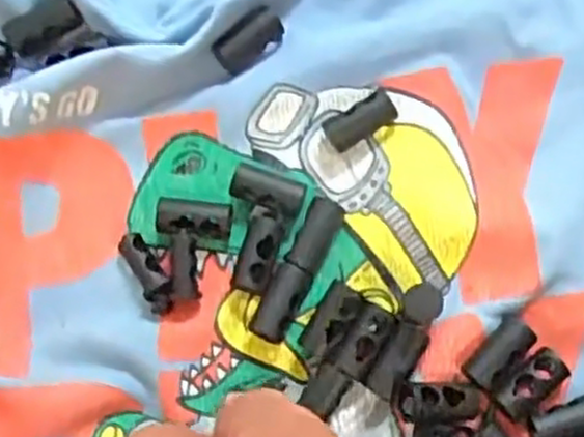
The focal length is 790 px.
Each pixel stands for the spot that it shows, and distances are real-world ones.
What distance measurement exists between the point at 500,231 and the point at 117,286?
0.309 ft

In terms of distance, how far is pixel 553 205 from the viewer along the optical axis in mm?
191

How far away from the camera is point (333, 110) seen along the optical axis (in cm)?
20.1

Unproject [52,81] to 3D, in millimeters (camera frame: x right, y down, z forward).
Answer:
(-57, -33, 189)

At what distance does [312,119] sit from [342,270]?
4.0 cm

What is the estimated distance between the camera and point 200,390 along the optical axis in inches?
7.29

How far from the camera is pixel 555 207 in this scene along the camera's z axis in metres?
0.192

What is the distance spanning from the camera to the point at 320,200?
0.193 metres

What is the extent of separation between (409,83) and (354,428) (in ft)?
0.284

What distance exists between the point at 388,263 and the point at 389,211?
0.013 meters

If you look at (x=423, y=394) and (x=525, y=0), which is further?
(x=525, y=0)

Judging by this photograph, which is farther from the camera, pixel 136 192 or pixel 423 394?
pixel 136 192

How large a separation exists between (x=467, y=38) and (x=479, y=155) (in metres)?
0.031

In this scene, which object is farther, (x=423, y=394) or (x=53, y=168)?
(x=53, y=168)

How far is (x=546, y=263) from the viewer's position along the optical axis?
18.6cm

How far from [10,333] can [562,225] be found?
0.136 meters

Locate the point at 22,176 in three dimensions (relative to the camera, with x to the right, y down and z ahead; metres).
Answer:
(-0.066, -0.010, 0.195)

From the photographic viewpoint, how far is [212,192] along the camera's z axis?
7.85 inches

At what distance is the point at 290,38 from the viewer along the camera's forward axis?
0.205m

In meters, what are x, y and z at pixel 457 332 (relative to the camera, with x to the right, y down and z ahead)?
(0.039, 0.027, 0.186)

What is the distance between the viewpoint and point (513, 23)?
205 mm
